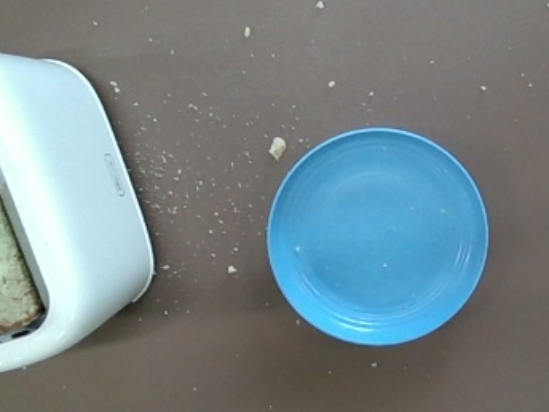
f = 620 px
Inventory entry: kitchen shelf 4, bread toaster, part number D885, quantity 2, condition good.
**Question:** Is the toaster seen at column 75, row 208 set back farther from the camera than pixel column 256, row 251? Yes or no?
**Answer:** no

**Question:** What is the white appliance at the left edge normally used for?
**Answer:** It is normally used for toasting slices of bread.

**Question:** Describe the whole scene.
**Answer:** A brown surface is seen from above, with a white appliance partly in view on the left and an empty blue plate to the right. Bread shows in the appliance's slot, and pale crumbs are scattered across the surface.

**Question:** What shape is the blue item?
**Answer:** Round

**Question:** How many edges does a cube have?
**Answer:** Twelve edges

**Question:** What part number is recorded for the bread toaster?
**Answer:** The part number recorded is D885.

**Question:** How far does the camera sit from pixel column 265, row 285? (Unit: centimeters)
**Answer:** It's roughly 58.9 cm from the lens.

